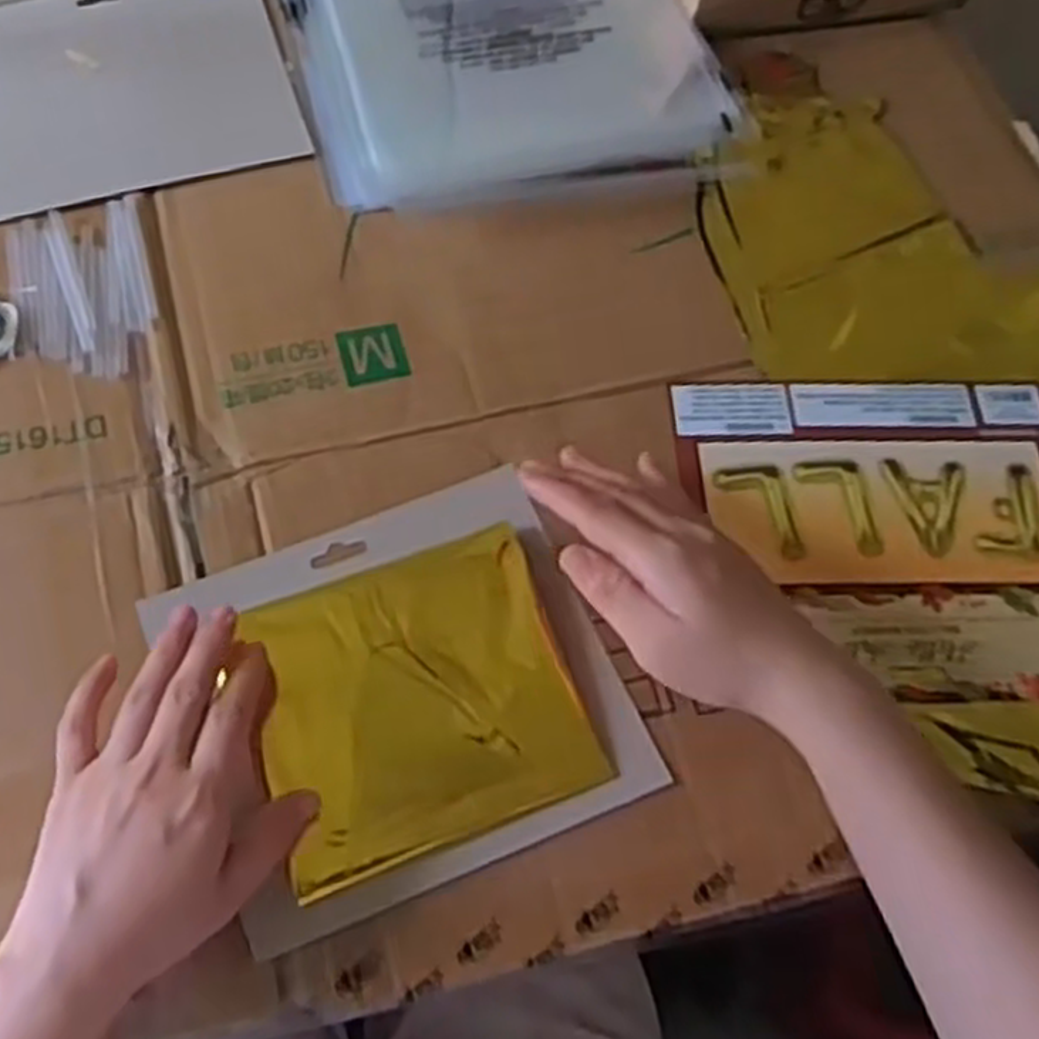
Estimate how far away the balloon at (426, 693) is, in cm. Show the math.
Edge pixels: (265, 773), (563, 653)
Actual size: about 14.4 cm
Apparent size = sqrt((563 - 265)^2 + (773 - 653)^2) = 321 px
Focal length: about 1120 px
Distance from the camera = focal length * actual size / apparent size = 1120 * 14.4 / 321 = 50.2 cm
